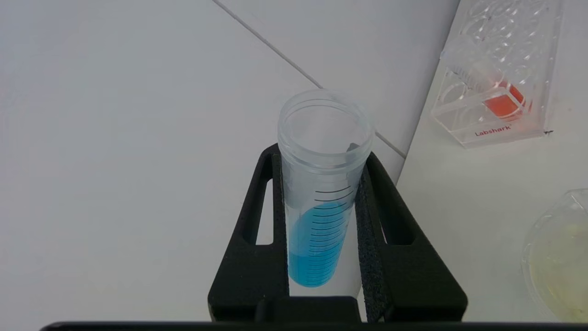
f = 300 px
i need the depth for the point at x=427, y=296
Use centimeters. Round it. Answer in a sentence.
Along the camera's viewing axis, the point at x=427, y=296 is 6 cm out.
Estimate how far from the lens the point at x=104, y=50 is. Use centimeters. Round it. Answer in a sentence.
The distance between the lens and the point at x=104, y=50 is 31 cm.
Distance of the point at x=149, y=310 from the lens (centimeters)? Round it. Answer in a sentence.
The point at x=149, y=310 lies at roughly 29 cm from the camera.
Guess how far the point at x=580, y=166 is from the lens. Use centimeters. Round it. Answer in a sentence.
The distance between the lens and the point at x=580, y=166 is 27 cm.
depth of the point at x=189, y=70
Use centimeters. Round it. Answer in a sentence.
The point at x=189, y=70 has a depth from the camera of 34 cm.
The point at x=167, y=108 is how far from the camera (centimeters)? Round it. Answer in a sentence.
In this image, the depth of the point at x=167, y=108 is roughly 33 cm.
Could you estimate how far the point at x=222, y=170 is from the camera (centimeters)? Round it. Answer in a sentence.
The point at x=222, y=170 appears at a camera distance of 34 cm.
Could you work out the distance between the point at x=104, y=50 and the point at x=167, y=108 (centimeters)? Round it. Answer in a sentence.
The point at x=167, y=108 lies at a distance from the point at x=104, y=50 of about 9 cm.
